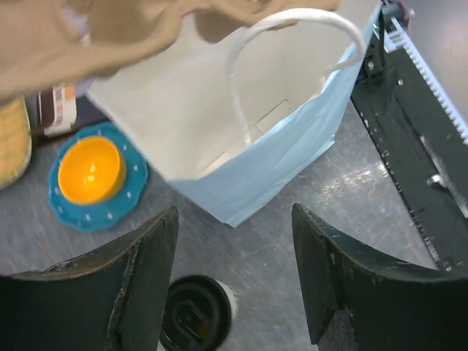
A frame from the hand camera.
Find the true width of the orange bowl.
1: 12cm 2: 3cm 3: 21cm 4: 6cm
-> 1
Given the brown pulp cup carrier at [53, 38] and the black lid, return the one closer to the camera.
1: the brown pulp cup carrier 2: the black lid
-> 1
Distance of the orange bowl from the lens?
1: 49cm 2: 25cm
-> 1
